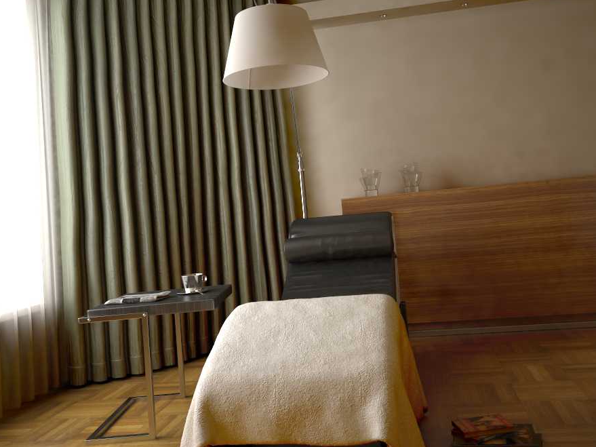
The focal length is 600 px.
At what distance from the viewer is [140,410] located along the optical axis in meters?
2.88

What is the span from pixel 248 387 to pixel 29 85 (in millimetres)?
2192

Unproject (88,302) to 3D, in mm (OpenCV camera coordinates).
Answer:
(-1167, 433, 3435)

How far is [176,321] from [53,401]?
78 cm

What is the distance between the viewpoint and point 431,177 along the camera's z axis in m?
4.18

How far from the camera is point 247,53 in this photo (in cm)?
232

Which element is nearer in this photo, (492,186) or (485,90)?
(492,186)

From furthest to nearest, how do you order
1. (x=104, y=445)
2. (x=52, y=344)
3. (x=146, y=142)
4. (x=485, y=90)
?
1. (x=485, y=90)
2. (x=146, y=142)
3. (x=52, y=344)
4. (x=104, y=445)

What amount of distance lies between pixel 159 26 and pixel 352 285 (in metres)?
2.00

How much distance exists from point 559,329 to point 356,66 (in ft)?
7.20

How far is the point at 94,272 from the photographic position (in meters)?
3.40

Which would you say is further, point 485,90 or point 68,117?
point 485,90

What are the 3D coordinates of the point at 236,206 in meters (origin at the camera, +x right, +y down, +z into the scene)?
(-0.40, -0.11, 3.95)

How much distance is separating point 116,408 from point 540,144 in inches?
121

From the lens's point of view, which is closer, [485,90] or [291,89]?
[291,89]

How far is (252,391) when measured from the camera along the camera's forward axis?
1.83 meters

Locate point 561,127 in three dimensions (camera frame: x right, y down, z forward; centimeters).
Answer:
(180, -65, 401)

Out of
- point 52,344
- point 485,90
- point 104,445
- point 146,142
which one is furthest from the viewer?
point 485,90

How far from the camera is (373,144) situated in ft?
13.9

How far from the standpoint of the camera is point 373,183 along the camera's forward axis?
393 centimetres

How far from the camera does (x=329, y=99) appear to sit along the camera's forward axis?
4.30 metres

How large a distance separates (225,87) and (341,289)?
1.69 metres

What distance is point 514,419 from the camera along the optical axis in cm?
231
